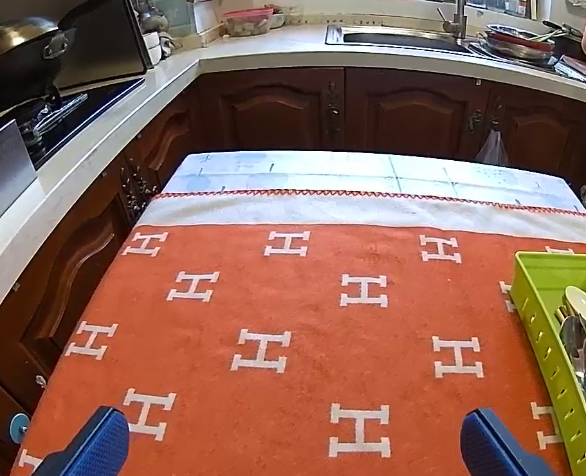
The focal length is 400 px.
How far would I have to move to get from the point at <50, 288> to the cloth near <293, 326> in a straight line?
31.2 centimeters

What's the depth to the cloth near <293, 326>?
35.4 centimeters

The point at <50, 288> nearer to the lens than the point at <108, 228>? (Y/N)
Y

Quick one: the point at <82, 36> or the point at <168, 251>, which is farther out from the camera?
the point at <82, 36>

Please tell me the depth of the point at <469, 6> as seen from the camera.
118.5 centimeters

